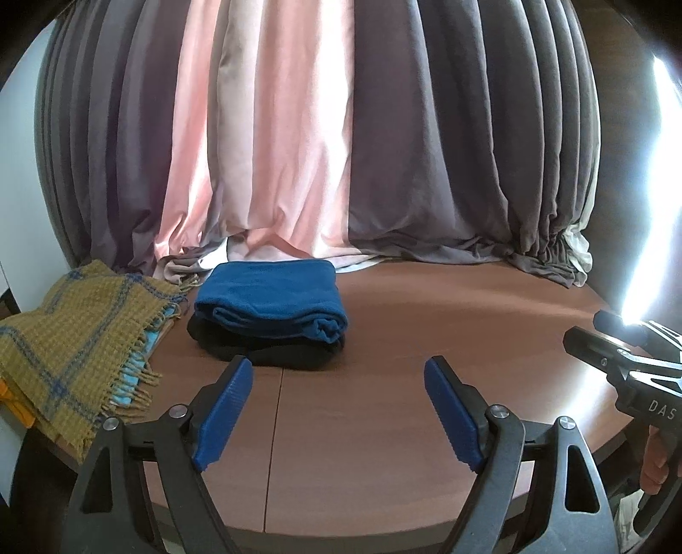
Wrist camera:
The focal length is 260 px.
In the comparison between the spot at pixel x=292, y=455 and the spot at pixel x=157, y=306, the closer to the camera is the spot at pixel x=292, y=455.
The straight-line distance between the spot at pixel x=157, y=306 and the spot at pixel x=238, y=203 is thirty-one centimetres.
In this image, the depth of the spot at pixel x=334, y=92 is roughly forty-three centimetres.
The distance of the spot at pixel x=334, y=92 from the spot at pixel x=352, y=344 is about fifty-one centimetres.
